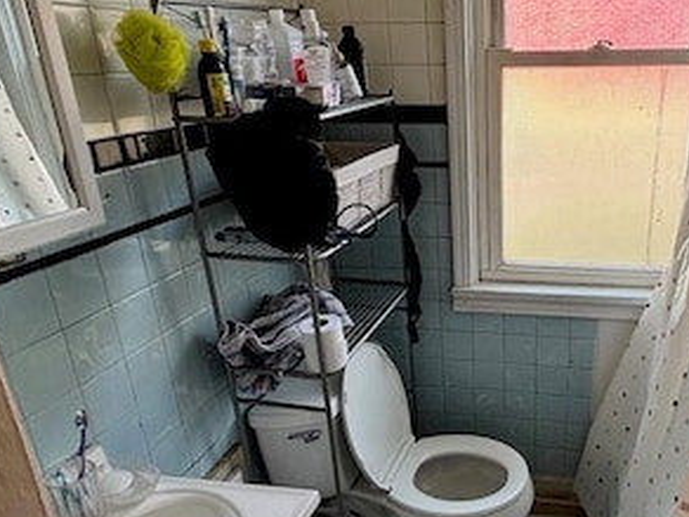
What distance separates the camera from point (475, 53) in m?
1.80

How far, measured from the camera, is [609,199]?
1.82 metres

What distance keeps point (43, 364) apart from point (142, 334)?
0.23 metres

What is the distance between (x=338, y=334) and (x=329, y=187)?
0.37 metres

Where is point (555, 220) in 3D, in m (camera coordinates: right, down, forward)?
(0.69, -0.12, 1.90)

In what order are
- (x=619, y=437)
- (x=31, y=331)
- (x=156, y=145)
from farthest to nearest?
1. (x=619, y=437)
2. (x=156, y=145)
3. (x=31, y=331)

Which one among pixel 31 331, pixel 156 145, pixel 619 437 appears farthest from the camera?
pixel 619 437

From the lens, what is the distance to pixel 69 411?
119 centimetres

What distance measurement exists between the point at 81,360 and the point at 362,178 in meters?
0.69

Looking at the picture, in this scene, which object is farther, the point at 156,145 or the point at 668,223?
the point at 668,223

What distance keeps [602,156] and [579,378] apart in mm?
721

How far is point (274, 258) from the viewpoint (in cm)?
141

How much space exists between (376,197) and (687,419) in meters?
0.95

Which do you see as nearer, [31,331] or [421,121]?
[31,331]

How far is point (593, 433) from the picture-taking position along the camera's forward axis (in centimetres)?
186

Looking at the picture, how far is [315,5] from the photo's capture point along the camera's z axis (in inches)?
73.5

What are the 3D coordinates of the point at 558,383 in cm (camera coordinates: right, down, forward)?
(72, 42, 193)

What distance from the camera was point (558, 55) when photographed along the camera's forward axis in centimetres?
174

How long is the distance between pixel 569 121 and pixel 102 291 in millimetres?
1323

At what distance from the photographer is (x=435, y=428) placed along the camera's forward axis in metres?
2.17

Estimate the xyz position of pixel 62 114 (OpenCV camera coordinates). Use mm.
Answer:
(-431, -228, 1170)

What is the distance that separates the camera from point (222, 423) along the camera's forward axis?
1.59 m

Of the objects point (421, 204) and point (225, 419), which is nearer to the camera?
point (225, 419)
